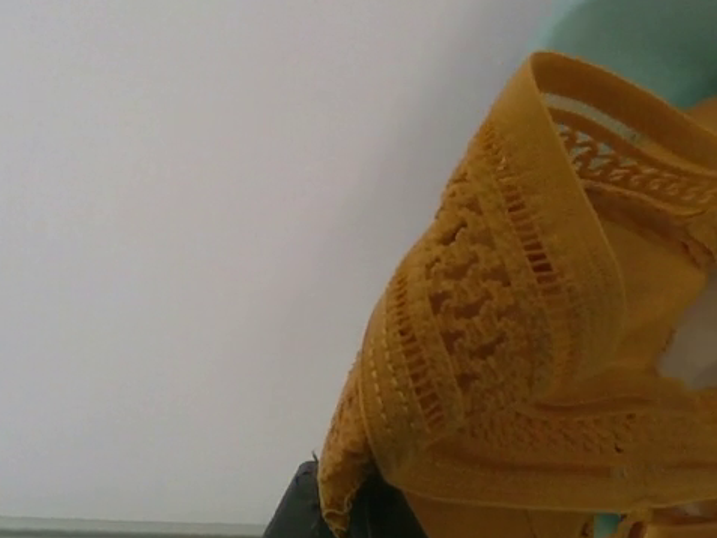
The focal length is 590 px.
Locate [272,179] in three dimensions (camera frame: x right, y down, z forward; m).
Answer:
(-0.044, -0.046, 0.302)

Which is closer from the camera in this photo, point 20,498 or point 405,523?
point 405,523

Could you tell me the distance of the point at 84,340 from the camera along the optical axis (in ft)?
1.156

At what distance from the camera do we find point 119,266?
12.52 inches

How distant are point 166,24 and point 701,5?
198 millimetres

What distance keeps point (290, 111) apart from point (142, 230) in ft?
0.333

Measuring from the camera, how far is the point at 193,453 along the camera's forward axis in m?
0.472

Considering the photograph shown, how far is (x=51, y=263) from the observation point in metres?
0.305

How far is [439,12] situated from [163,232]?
17.4 cm

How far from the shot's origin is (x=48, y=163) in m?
0.265

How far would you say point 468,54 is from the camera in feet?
0.917

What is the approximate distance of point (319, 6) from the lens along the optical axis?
0.247 meters

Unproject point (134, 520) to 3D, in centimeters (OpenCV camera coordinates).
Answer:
(-21.0, 23.6, 53.5)

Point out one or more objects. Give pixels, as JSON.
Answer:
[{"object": "mustard-yellow lace bra", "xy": [561, 328]}]

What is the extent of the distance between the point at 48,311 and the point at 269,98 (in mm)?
181

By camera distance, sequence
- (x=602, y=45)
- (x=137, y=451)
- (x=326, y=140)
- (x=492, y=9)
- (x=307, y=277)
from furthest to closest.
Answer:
1. (x=137, y=451)
2. (x=307, y=277)
3. (x=326, y=140)
4. (x=492, y=9)
5. (x=602, y=45)

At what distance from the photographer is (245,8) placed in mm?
240

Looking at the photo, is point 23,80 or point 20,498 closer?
point 23,80
